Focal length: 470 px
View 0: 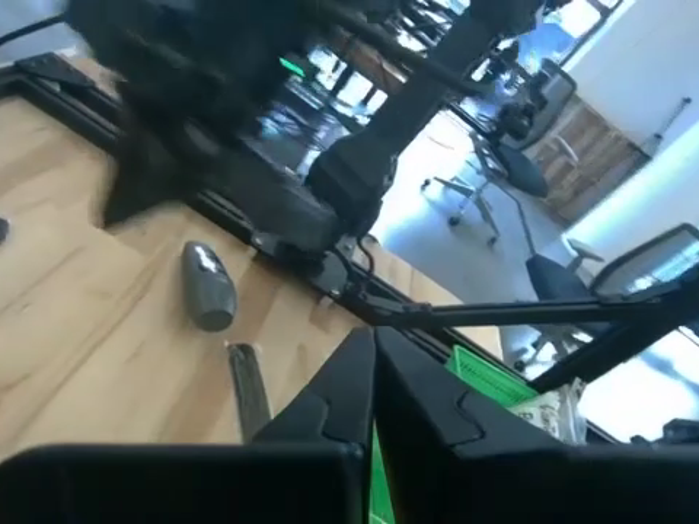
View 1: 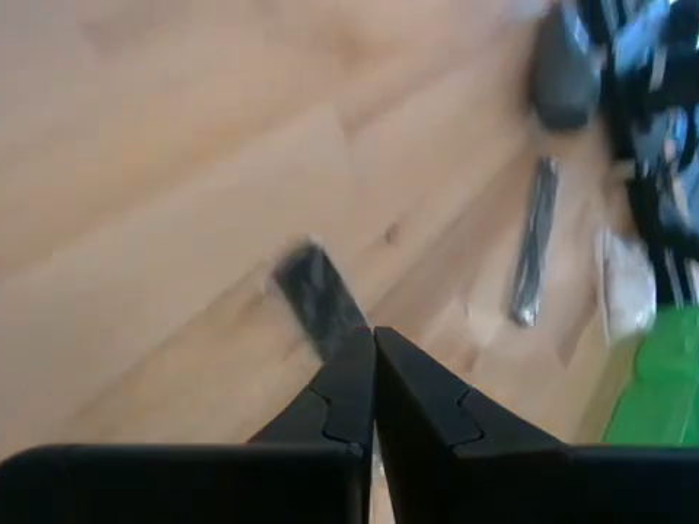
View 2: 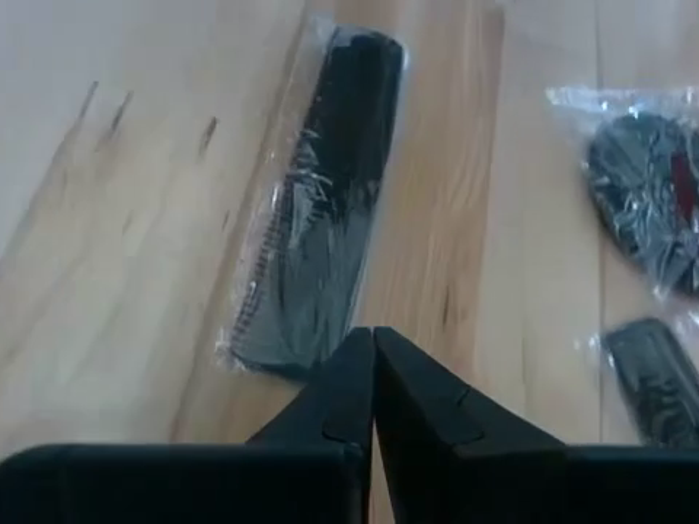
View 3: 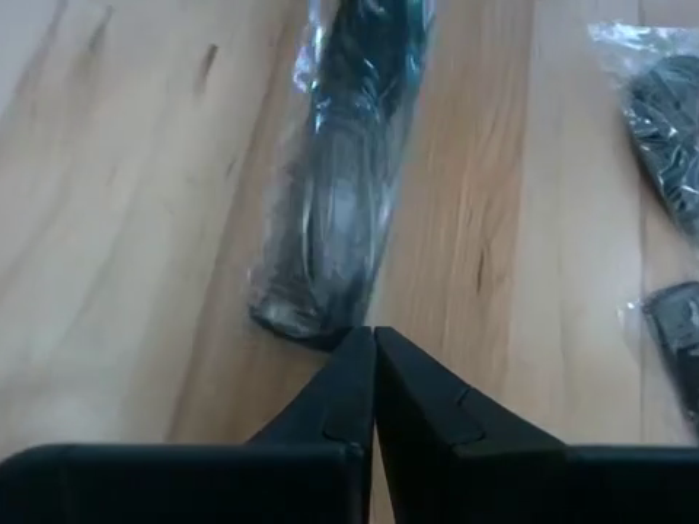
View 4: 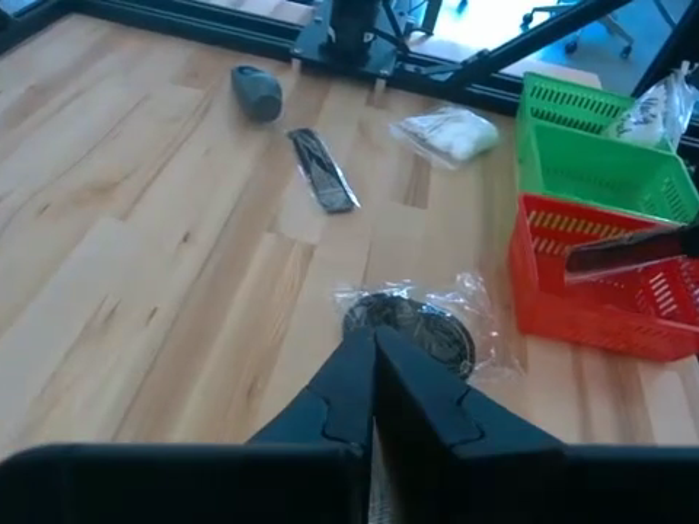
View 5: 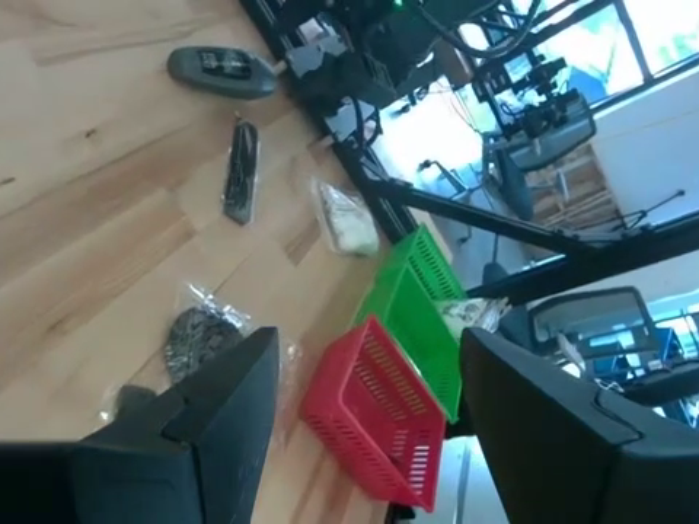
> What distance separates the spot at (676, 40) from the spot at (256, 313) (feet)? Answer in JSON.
{"estimate_ft": 15}
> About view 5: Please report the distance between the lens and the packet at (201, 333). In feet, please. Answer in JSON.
{"estimate_ft": 1}
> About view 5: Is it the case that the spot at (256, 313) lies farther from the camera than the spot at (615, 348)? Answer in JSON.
{"estimate": false}
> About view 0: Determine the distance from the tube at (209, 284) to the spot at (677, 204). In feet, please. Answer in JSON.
{"estimate_ft": 15}
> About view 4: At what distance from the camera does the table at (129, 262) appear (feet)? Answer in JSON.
{"estimate_ft": 1}
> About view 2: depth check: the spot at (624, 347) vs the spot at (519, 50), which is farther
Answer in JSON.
{"estimate": "spot at (519, 50)"}
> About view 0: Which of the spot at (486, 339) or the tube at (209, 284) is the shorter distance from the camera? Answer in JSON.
{"estimate": "tube at (209, 284)"}
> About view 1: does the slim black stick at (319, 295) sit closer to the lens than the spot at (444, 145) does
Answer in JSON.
{"estimate": true}
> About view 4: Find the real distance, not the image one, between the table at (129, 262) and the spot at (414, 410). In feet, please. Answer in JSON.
{"estimate_ft": 1}
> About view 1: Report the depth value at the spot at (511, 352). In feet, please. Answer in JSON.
{"estimate_ft": 1}
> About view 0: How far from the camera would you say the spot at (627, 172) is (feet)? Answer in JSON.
{"estimate_ft": 15}
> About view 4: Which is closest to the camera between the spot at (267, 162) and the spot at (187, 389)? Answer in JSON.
{"estimate": "spot at (187, 389)"}
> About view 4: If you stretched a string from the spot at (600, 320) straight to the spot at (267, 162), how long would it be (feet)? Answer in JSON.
{"estimate_ft": 1}
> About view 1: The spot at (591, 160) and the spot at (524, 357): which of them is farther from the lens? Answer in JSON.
{"estimate": "spot at (591, 160)"}
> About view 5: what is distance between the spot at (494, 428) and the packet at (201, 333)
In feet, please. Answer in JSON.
{"estimate_ft": 1}
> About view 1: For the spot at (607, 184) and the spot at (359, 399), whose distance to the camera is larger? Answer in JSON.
{"estimate": "spot at (607, 184)"}
